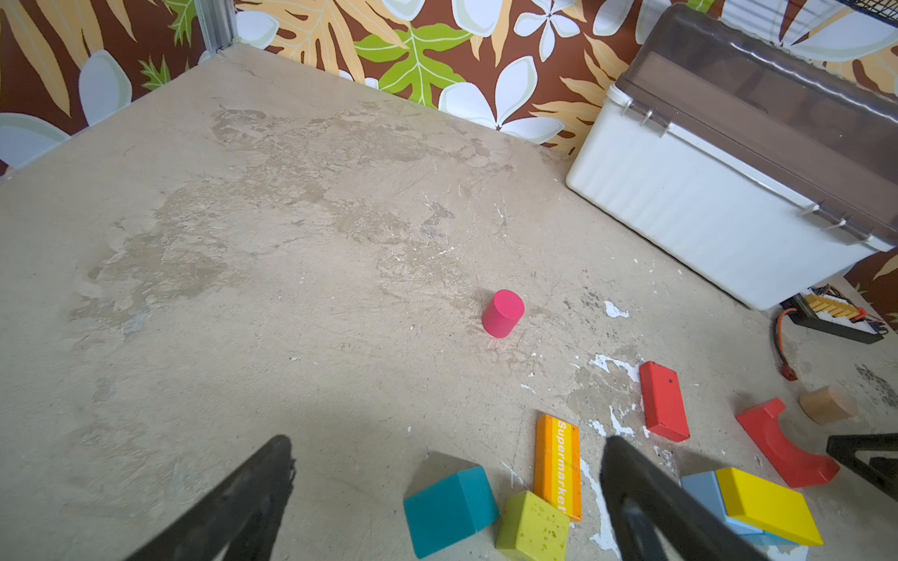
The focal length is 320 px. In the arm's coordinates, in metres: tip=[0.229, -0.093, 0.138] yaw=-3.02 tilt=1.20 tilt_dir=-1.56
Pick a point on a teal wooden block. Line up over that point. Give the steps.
Teal wooden block: at (449, 509)
Where the gripper would land: (384, 516)
Offset right in the picture ≈ 0.034 m
Offset up in the picture ≈ 0.002 m
Picture right, in the arm's axes = (cos(yaw), sin(yaw)) = (cos(-3.02), sin(-3.02)) = (-0.993, -0.121)
Picture up, in the arm's axes = (-sin(yaw), cos(yaw)) = (0.121, -0.993)
Move = offset right × picture right + offset up × picture up = 0.034 × (-0.993, -0.121) + 0.002 × (0.121, -0.993) = (-0.034, -0.006) m
New position = tip + move = (0.229, -0.093) + (-0.034, -0.006) = (0.195, -0.099) m
Length of the move = √((-0.034)² + (-0.006)²) = 0.035 m
Already lined up (within 0.02 m)? 0.035 ≥ 0.02, so no
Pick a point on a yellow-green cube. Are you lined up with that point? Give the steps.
Yellow-green cube: at (532, 527)
Where the gripper would land: (384, 516)
Offset right in the picture ≈ 0.082 m
Offset up in the picture ≈ -0.006 m
Picture right, in the arm's axes = (cos(yaw), sin(yaw)) = (cos(-3.02), sin(-3.02)) = (-0.993, -0.121)
Picture up, in the arm's axes = (-sin(yaw), cos(yaw)) = (0.121, -0.993)
Move = offset right × picture right + offset up × picture up = 0.082 × (-0.993, -0.121) + (-0.006) × (0.121, -0.993) = (-0.082, -0.004) m
New position = tip + move = (0.229, -0.093) + (-0.082, -0.004) = (0.147, -0.097) m
Length of the move = √((-0.082)² + (-0.004)²) = 0.082 m
Lined up (within 0.02 m)? 0.082 ≥ 0.02, so no
